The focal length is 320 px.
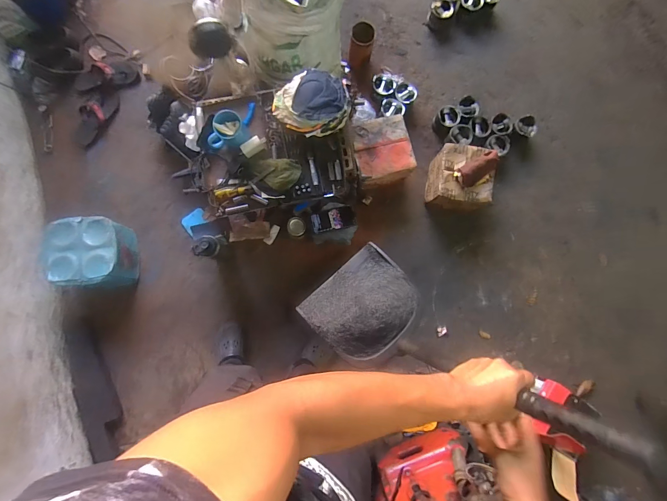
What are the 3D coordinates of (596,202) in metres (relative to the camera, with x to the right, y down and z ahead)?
(1.119, -0.204, 1.340)

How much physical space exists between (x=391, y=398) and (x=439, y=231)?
1.100m

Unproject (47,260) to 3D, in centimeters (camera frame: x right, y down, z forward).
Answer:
(-97.7, 3.3, 107.9)

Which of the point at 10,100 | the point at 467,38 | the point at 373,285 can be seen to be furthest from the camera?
the point at 467,38

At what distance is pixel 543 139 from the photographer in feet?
4.589

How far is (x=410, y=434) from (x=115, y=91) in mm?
1701

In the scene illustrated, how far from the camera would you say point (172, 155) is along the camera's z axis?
130.1 cm

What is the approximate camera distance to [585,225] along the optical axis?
4.531 feet

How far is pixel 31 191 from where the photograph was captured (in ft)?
4.002

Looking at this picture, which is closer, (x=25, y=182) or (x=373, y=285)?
(x=373, y=285)

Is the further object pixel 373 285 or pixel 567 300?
pixel 567 300

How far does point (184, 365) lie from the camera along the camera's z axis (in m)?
1.215

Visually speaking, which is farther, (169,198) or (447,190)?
(169,198)

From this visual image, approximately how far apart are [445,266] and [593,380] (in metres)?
0.741

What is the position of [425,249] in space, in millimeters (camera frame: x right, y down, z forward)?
(385, -3, 1314)

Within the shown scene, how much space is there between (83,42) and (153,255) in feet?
3.060

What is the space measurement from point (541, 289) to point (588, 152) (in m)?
0.609

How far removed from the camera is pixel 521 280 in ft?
4.398

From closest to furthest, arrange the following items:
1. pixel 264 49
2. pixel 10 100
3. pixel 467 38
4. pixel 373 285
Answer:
pixel 373 285
pixel 264 49
pixel 10 100
pixel 467 38

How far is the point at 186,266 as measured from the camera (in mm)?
1279

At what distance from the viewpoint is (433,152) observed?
1375mm

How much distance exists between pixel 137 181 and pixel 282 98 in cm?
78.0

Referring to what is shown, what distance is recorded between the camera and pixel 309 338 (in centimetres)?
120.1
